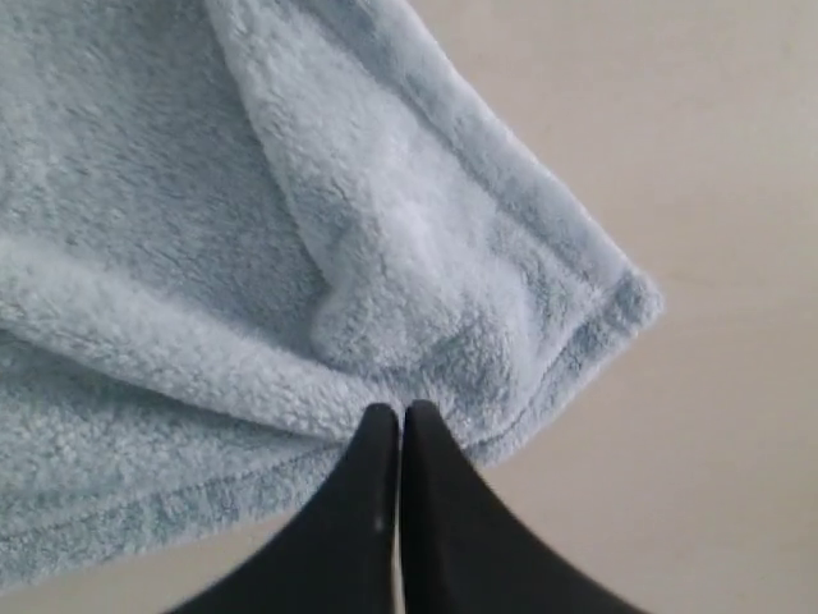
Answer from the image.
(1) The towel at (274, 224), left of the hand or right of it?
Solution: Left.
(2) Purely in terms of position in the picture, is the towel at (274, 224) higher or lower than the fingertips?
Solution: Higher.
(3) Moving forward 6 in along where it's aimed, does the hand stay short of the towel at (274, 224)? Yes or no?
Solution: No.
